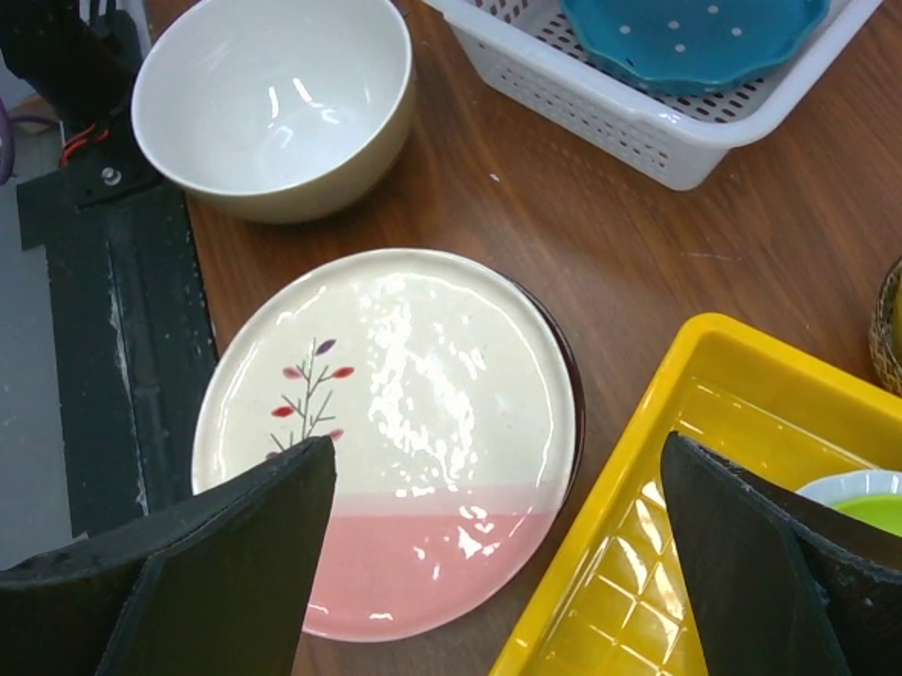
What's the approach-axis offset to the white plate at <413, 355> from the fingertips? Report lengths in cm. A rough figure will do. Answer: Looking down the gripper's axis, the fingertips are behind the white plate at <413, 355> by 14 cm.
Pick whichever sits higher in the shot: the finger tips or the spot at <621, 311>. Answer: The spot at <621, 311> is higher in the shot.
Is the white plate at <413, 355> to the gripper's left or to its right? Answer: To line up with the white plate at <413, 355>, the gripper must shift left.
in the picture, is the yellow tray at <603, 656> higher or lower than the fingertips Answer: In the picture, the yellow tray at <603, 656> appears lower than the fingertips.
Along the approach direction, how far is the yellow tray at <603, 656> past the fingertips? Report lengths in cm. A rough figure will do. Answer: Along the gripper's pointing direction, the yellow tray at <603, 656> lies ahead of the fingertips by 1 cm.
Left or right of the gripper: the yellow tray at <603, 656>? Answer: The side of the gripper that the yellow tray at <603, 656> is on is the right.
